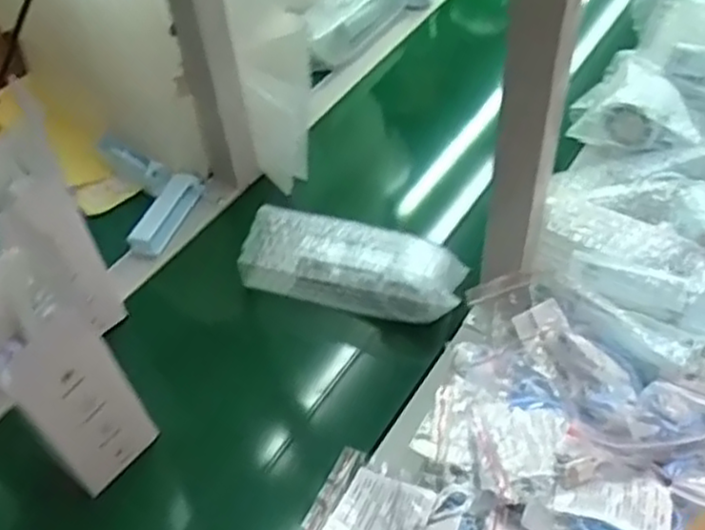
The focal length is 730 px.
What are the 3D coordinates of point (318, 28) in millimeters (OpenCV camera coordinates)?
(-43, -300, 918)

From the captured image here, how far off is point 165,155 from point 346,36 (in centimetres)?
29.2

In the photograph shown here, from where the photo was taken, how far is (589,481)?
526mm

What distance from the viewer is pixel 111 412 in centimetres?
56.9

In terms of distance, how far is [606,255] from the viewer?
613mm

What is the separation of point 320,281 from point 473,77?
3.514 ft

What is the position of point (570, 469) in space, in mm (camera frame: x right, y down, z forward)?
(159, 149, 529)

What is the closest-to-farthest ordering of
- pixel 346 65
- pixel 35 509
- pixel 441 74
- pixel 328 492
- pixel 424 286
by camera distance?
pixel 328 492 → pixel 424 286 → pixel 35 509 → pixel 346 65 → pixel 441 74

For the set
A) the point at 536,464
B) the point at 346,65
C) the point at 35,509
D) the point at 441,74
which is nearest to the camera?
the point at 536,464

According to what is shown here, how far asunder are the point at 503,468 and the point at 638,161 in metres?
0.34

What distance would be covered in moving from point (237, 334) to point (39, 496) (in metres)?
0.34

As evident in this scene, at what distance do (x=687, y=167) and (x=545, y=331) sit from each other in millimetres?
209

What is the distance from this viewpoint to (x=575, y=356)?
593mm

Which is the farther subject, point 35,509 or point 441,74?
point 441,74

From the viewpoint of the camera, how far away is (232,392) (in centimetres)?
103.4

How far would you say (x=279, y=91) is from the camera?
0.77 metres

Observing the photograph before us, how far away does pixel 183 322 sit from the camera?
97.9 centimetres

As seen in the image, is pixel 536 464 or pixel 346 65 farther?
pixel 346 65

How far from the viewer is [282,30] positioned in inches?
32.42

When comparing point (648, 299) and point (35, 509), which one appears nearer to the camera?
point (648, 299)

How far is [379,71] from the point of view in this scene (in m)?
1.05

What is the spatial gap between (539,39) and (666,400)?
0.911 feet

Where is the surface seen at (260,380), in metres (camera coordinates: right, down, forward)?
(-0.132, 0.166, 1.039)
